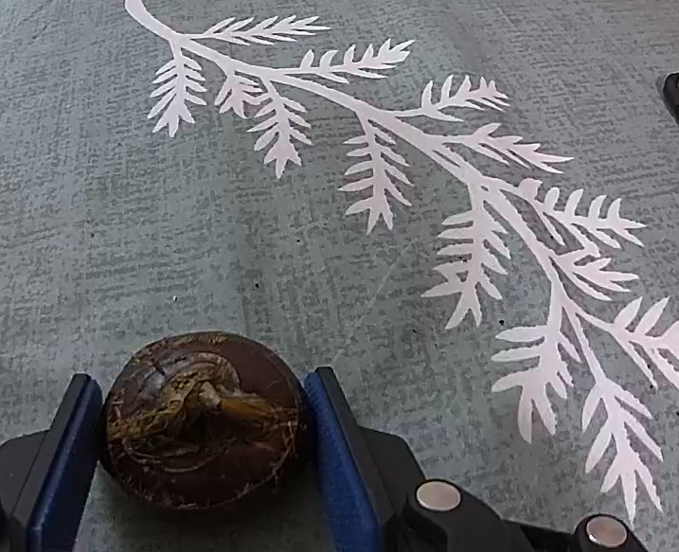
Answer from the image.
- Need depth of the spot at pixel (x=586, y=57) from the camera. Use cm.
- Approximately 20.7 centimetres
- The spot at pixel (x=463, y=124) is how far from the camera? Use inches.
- Approximately 7.1 inches
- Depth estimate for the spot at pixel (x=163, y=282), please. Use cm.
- Approximately 14.5 centimetres
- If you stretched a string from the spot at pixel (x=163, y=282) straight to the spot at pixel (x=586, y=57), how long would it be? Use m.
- Approximately 0.181 metres
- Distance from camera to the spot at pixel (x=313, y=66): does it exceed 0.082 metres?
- Yes
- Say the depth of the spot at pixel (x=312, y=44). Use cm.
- Approximately 20.7 centimetres
